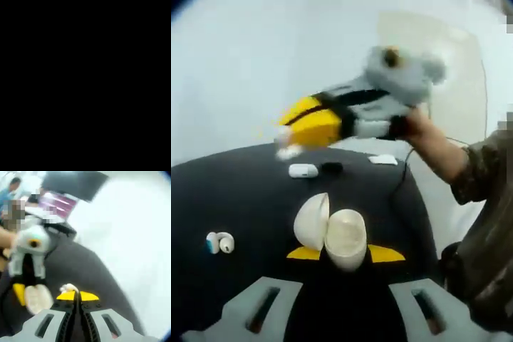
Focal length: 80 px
What's the depth of the point at column 60, row 271 in this frame? I need it in centimetres. Return JSON.
=> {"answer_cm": 27.7}
Looking at this photo, would you say the point at column 42, row 207 is nearer to the camera than the black worktop at column 81, row 263? Return JSON.
=> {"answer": false}
The point at column 49, row 259 from the black worktop at column 81, row 263, distance? I need it in centimetres. Return JSON.
=> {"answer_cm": 20.2}
